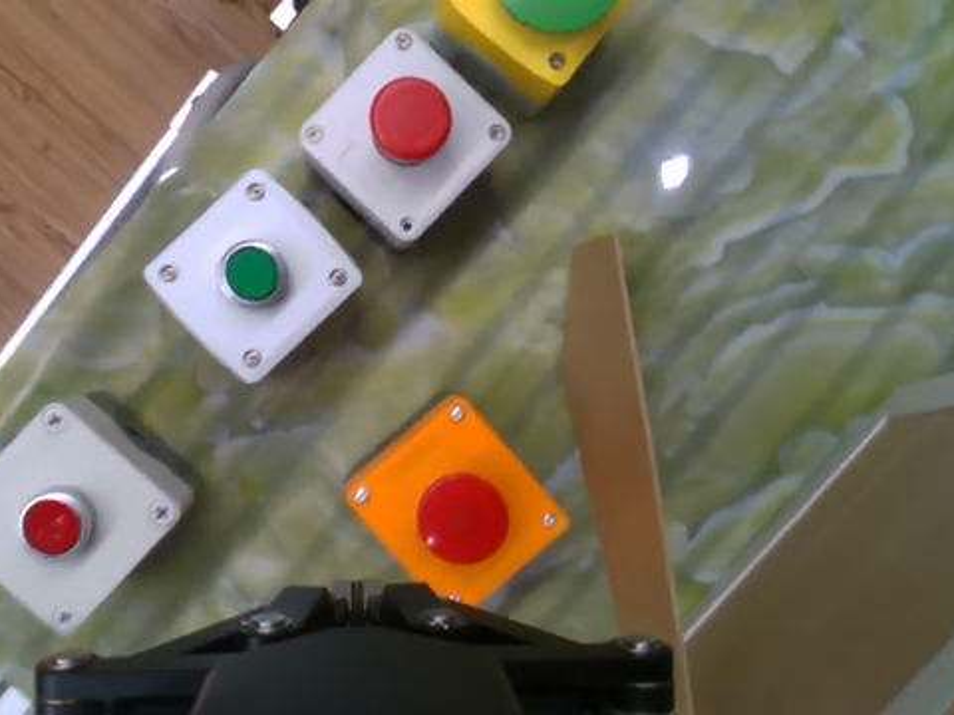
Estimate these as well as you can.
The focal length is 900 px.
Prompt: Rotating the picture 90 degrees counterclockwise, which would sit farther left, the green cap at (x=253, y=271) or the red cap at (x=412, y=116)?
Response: the red cap

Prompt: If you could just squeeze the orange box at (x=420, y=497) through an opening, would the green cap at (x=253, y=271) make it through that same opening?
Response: yes

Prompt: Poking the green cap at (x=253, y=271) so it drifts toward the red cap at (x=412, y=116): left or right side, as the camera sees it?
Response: left

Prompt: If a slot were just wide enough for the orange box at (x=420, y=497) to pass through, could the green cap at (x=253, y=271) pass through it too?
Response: yes

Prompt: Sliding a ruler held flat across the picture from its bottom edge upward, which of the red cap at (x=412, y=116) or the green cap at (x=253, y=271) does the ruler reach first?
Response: the green cap

